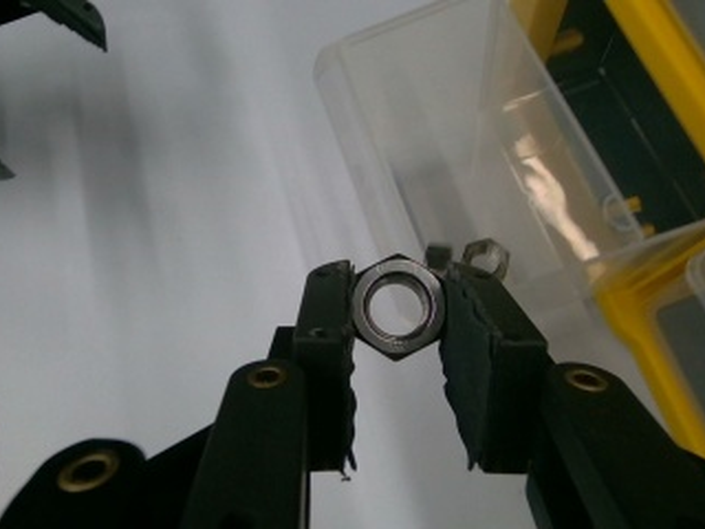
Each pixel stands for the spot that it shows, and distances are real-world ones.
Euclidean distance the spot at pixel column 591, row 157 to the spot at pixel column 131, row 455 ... 16 centimetres.
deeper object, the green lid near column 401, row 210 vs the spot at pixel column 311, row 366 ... Not in the image.
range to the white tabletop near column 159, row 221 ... 30 centimetres.
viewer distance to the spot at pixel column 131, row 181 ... 31 centimetres.
